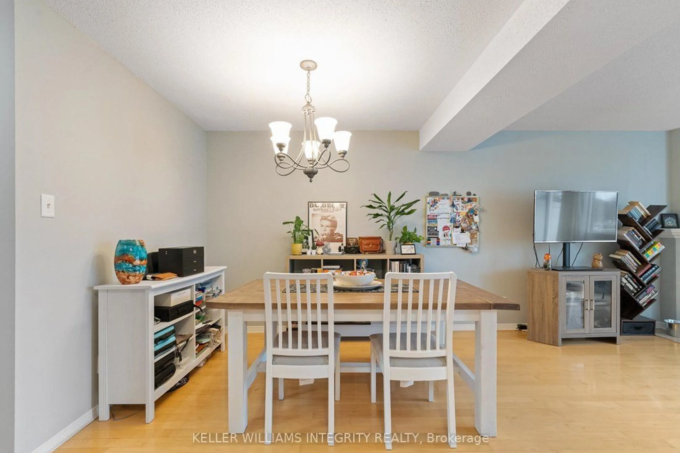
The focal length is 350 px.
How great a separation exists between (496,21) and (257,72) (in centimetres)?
169

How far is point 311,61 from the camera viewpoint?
98.1 inches

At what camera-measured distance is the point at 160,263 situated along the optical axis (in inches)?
105

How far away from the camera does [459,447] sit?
1.89 metres

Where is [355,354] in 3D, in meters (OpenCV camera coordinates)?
(0.15, 1.26, 3.39)

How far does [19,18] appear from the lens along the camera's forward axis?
1.72m

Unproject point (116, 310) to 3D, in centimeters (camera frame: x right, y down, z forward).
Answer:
(-142, 53, 219)

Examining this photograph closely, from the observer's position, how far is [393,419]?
2.17m

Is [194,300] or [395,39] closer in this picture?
[395,39]

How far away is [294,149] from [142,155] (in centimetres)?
179

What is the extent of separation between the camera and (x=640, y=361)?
3187mm

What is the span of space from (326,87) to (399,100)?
74cm

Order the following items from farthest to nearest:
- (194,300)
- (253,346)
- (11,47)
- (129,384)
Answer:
(253,346)
(194,300)
(129,384)
(11,47)

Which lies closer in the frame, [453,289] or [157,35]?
[453,289]

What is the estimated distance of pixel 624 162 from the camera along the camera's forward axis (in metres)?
4.27

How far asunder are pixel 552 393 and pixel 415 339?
4.01 feet

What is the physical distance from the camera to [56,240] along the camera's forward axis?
6.29 ft

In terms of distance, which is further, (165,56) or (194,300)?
(194,300)

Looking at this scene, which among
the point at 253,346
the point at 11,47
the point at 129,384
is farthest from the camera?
the point at 253,346

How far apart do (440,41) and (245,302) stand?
6.73ft

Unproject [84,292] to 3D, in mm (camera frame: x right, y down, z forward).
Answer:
(-1578, 409, 2137)

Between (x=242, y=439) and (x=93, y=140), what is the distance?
2.09 m

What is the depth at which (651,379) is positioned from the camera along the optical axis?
2774mm
